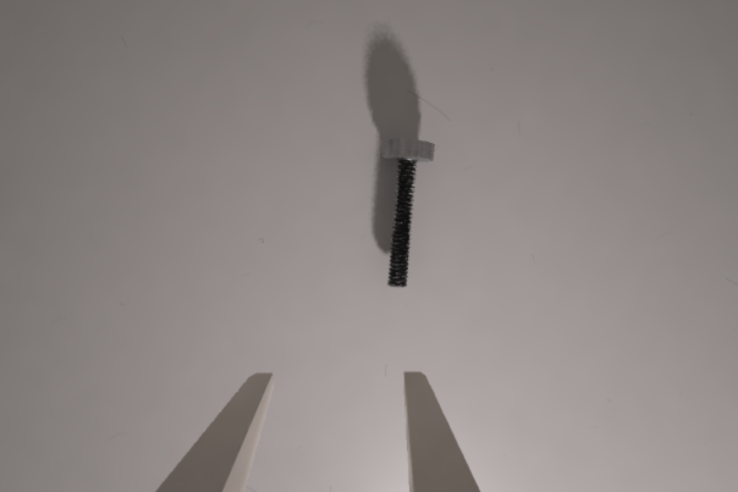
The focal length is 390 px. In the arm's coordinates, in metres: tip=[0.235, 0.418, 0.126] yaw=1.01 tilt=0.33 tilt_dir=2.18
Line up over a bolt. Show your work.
Bolt: at (406, 173)
Spot straight below the gripper: (334, 293)
Offset right in the picture ≈ 0.027 m
Offset up in the picture ≈ 0.048 m
Picture right, in the arm's axes = (cos(yaw), sin(yaw)) = (cos(1.01), sin(1.01)) = (0.532, 0.847)
Picture up, in the arm's axes = (-sin(yaw), cos(yaw)) = (-0.847, 0.532)
Move = offset right × picture right + offset up × picture up = 0.027 × (0.532, 0.847) + 0.048 × (-0.847, 0.532) = (-0.026, 0.048) m
New position = tip + move = (0.235, 0.418) + (-0.026, 0.048) = (0.209, 0.466) m
Distance to move = √((-0.026)² + 0.048²) = 0.055 m
Lined up before moving (within 0.02 m)? 0.055 ≥ 0.02, so no
